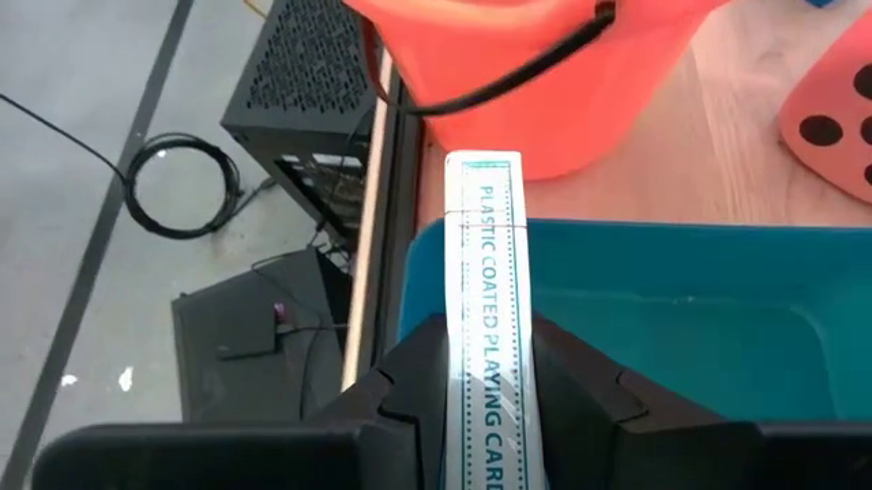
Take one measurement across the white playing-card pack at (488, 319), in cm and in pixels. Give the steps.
True span ≈ 1.8 cm
Opposite edges: (448, 320), (532, 319)
Apparent span = √((532 - 448)² + (320 - 319)²) = 84 px
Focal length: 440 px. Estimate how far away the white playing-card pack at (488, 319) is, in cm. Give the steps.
Distance = focal length × true span / apparent span = 440 × 1.8 / 84 = 9.4 cm
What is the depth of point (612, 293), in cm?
21.0
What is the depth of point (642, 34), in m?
0.12
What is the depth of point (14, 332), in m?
1.23
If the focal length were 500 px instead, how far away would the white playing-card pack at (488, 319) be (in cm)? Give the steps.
Distance = focal length × true span / apparent span = 500 × 1.8 / 84 = 10.7 cm
